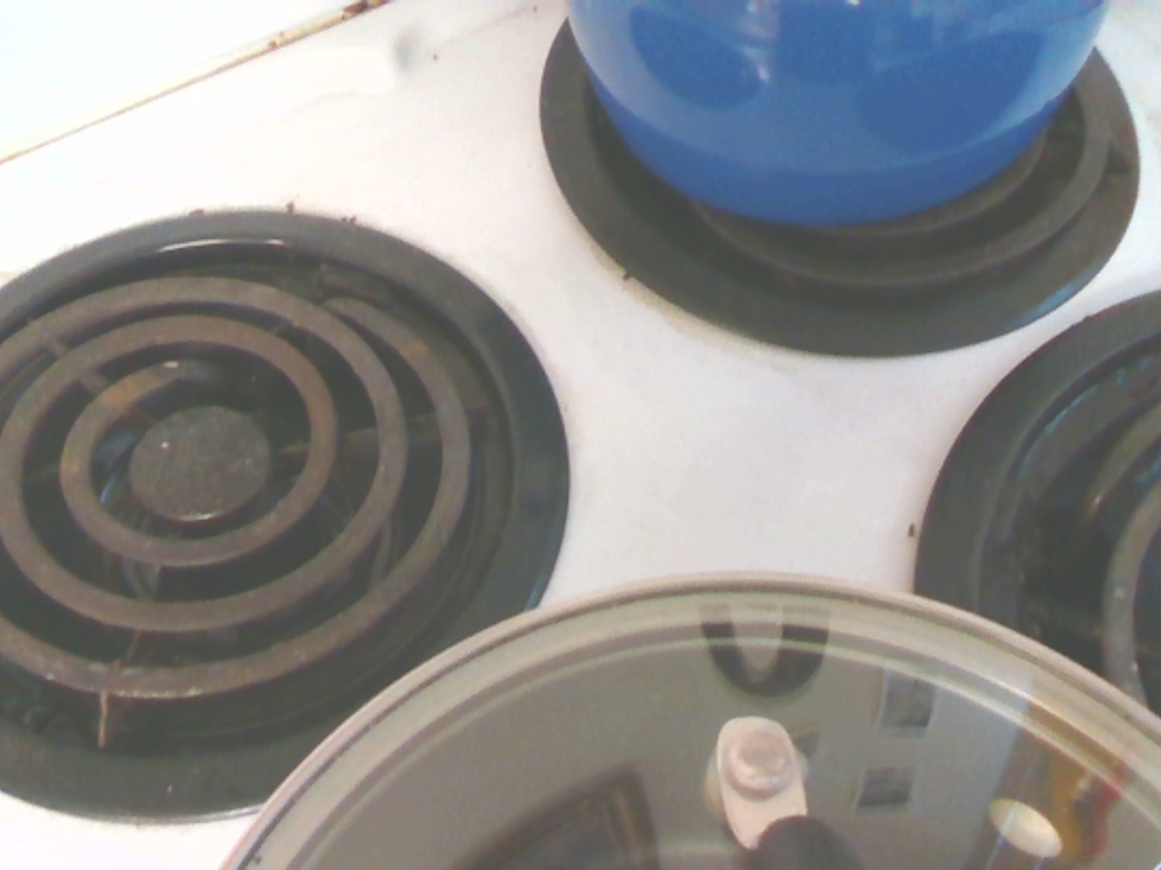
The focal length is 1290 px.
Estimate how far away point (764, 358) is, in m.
0.364
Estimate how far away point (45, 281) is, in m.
0.366
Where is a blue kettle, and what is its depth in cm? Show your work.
Position in the image: (837, 97)
Opposite edges: (608, 114), (1053, 114)
Size in the image = 1053 - 608 = 445 px
Real size ≈ 12.1 cm
Depth = focal length · real size / size in the image = 1290 · 12.1 / 445 = 35.1 cm
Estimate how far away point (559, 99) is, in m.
0.402
